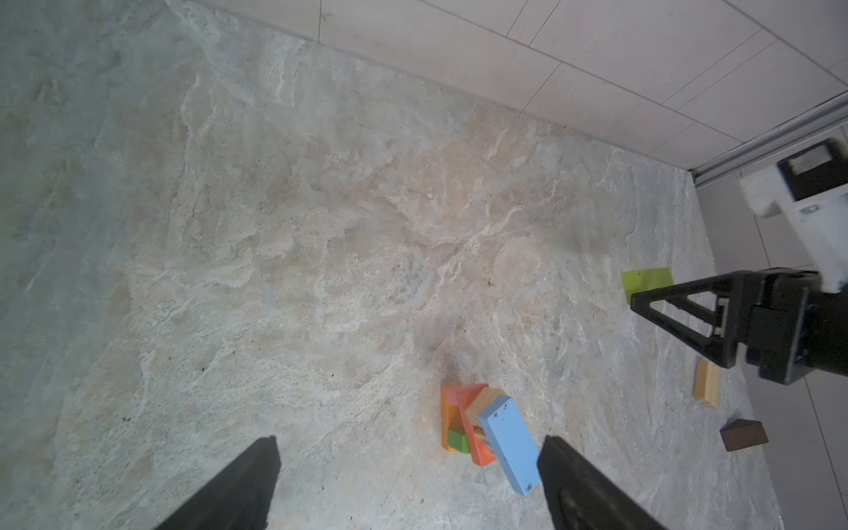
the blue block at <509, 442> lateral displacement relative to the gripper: 7.7 centimeters to the right.
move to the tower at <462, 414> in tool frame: 5.1 centimeters to the right; 14.0 centimeters down; 13.4 centimeters forward.
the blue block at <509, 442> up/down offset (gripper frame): 11.6 centimeters down.
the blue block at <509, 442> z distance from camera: 22.7 centimeters.
